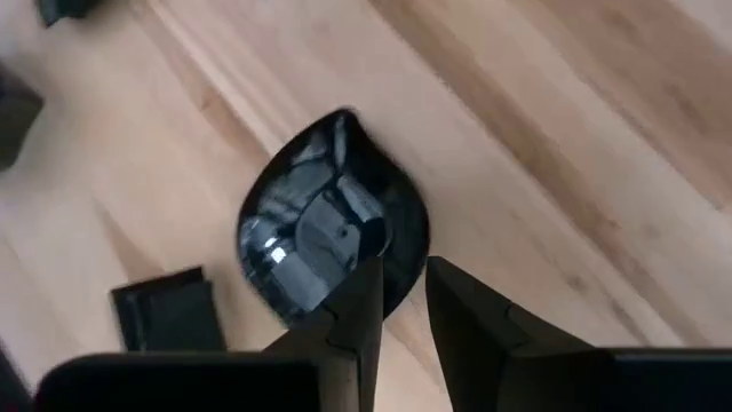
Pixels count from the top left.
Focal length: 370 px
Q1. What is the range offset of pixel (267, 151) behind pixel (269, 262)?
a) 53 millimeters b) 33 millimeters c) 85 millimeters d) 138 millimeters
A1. b

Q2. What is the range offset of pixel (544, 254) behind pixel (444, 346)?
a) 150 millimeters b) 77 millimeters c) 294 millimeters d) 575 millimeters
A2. b

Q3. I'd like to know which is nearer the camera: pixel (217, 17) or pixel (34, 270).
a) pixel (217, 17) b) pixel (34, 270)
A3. a

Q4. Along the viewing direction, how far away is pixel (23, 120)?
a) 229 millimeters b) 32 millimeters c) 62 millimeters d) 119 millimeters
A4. a

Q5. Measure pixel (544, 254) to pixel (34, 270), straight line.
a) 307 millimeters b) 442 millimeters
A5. a

